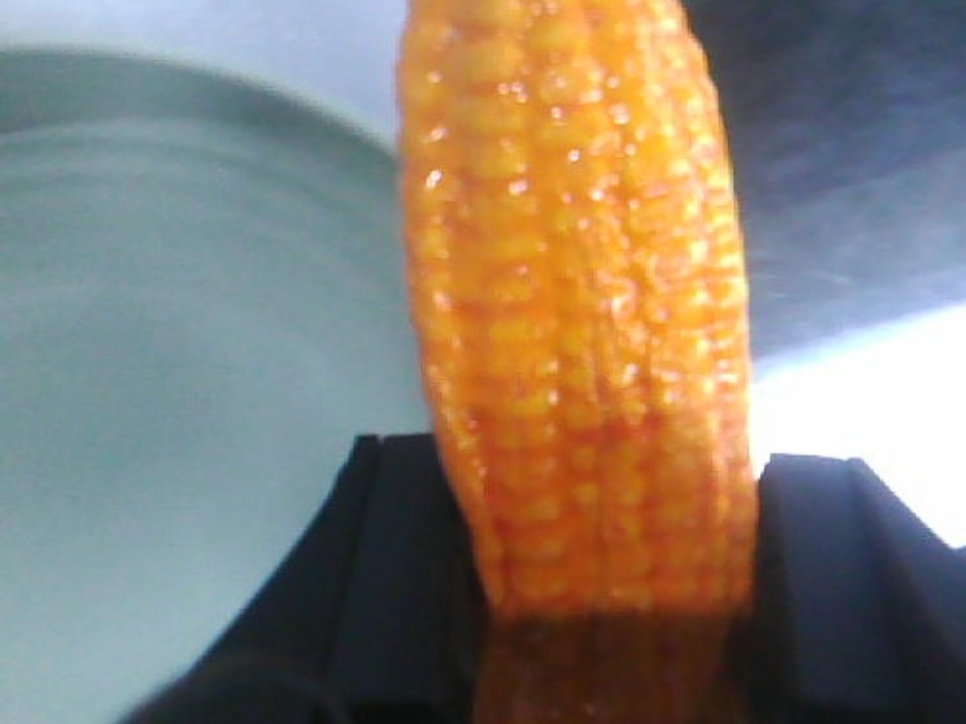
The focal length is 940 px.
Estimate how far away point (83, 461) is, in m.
0.18
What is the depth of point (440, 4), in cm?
8.9
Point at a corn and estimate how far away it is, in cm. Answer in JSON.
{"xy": [573, 242], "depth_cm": 8.9}
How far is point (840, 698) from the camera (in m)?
0.08
